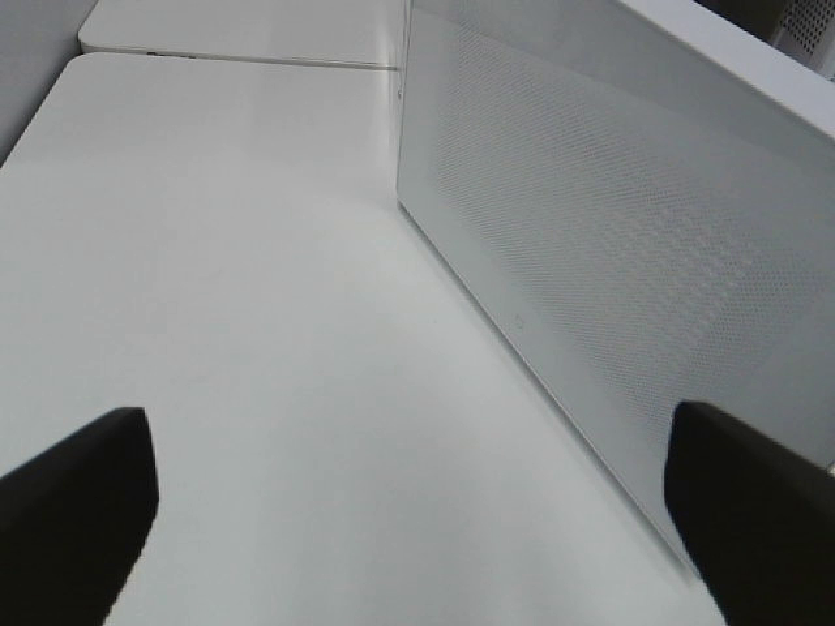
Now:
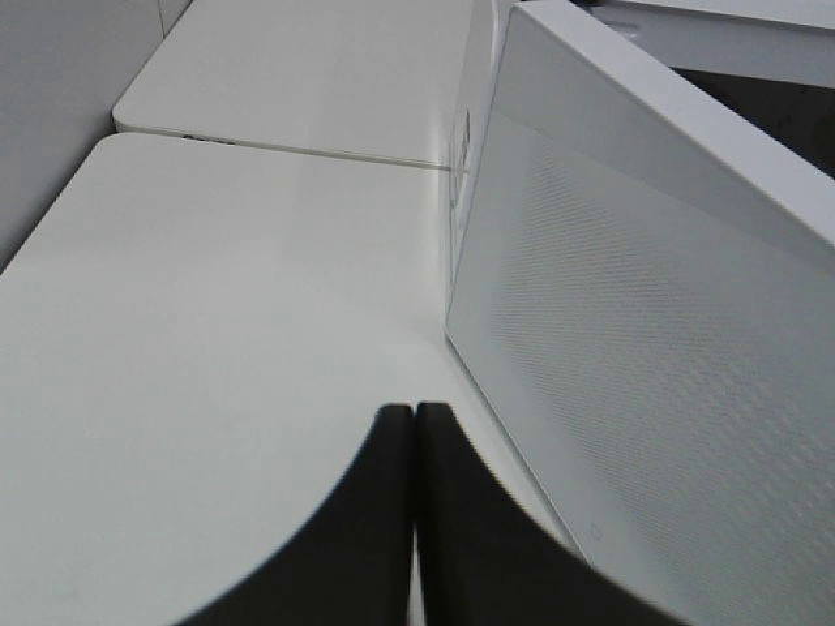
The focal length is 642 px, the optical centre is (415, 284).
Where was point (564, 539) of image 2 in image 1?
[501, 345]
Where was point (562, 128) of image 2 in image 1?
out of view
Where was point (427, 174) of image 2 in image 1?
[377, 74]
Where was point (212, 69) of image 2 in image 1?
out of view
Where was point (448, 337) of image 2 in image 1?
[400, 202]
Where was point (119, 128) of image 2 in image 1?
[85, 49]
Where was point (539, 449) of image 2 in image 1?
[477, 276]
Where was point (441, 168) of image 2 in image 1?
[390, 69]
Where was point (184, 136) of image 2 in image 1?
[148, 53]
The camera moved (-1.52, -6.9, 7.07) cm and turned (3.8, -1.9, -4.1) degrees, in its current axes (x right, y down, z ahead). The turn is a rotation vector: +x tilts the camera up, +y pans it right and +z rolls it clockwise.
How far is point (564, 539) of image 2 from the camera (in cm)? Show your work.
Same point in image 1: (501, 345)
Lens distortion: small
With the camera's turn undone = (501, 345) rotated by (-3.8, 1.9, 4.1) degrees = (517, 396)
Shift in y = 396 - 539 = -143 px
Pixels from centre = 396 - 284 = 112 px
Depth = (focal length * move down - pixels from centre * move ahead) / shift = (642 * (-6.9) - 112 * 7.07) / (-143) = (-4429.8 - 791.84) / (-143) = -5221.64 / (-143) = 36.5 cm
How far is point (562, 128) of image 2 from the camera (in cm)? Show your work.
Same point in image 1: out of view, so can't triangulate
Depth: about 28.7 cm
